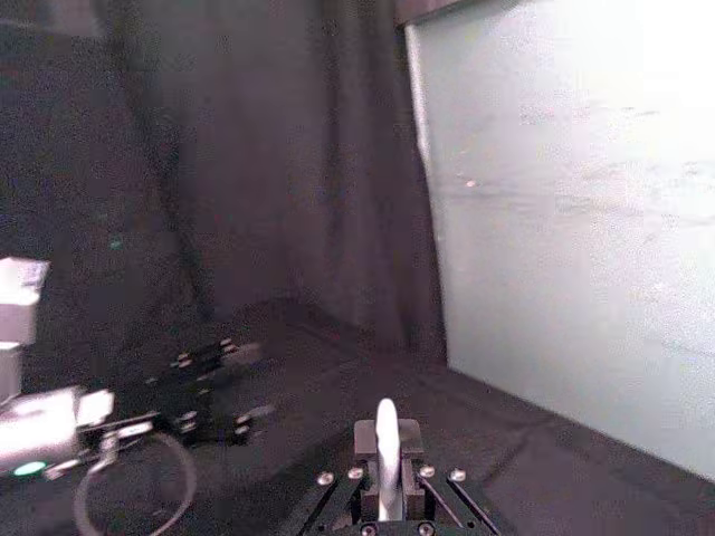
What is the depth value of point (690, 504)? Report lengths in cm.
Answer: 33.2 centimeters
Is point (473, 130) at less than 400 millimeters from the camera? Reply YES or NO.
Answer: NO
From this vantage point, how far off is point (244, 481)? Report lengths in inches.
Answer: 17.4 inches
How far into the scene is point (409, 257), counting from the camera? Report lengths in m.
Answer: 0.914 meters
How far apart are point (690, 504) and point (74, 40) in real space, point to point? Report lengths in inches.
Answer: 34.8 inches
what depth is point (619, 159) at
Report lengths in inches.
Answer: 24.0 inches
